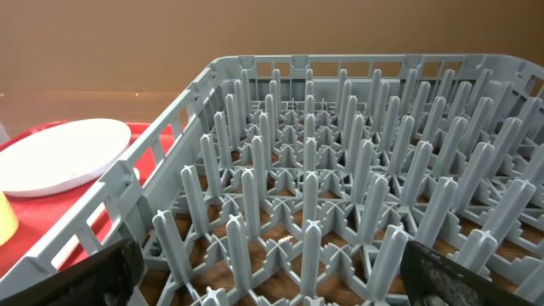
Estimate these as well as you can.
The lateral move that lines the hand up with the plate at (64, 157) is 30.9 cm left.
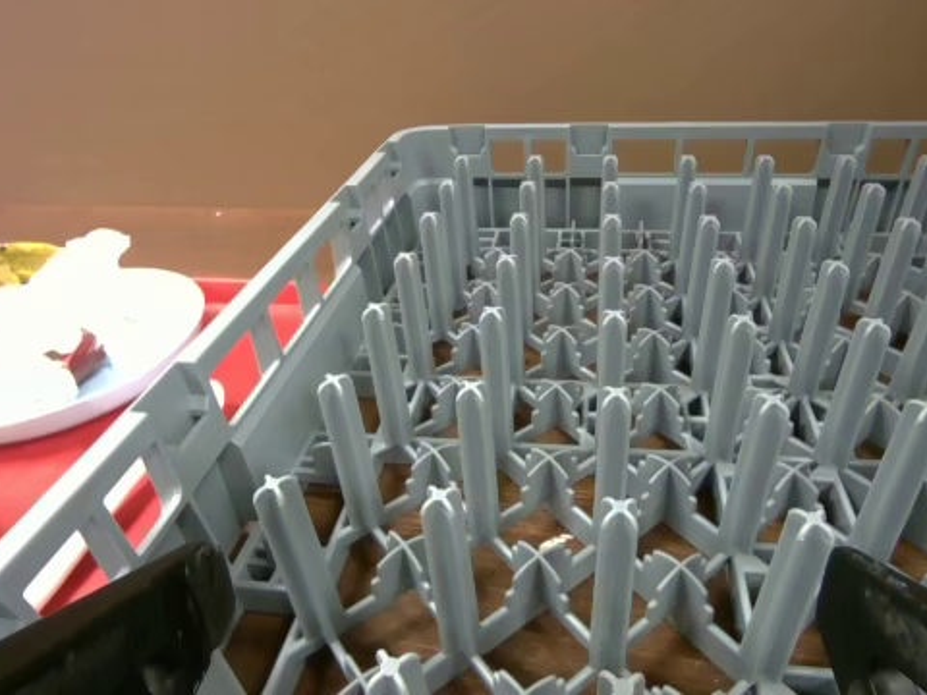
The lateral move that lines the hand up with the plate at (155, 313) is 25.0 cm left.
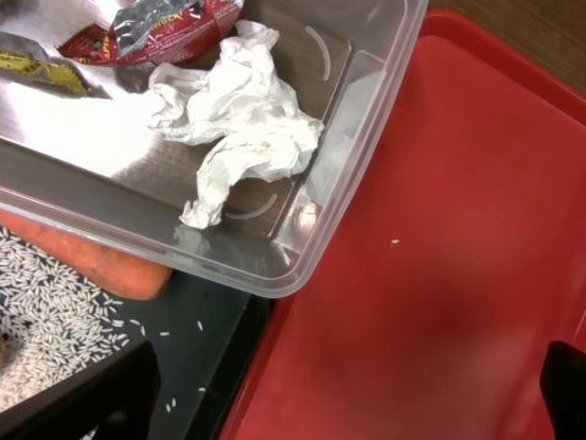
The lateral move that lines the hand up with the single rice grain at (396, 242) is 3.4 cm right.
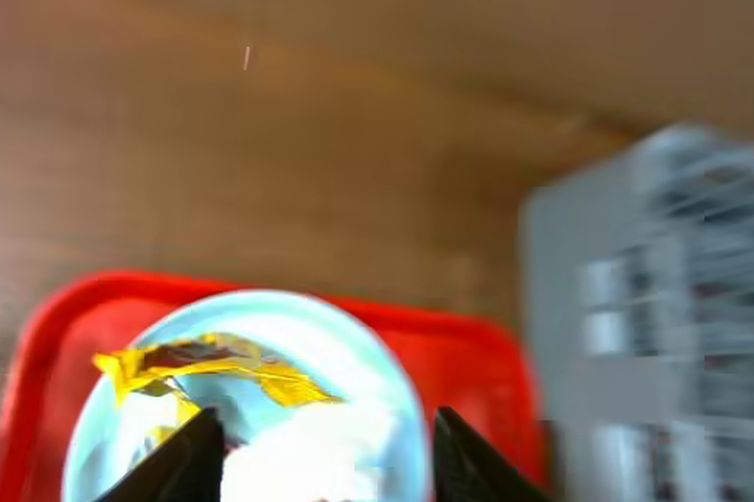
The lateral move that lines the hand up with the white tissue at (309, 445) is 1.0 cm left.
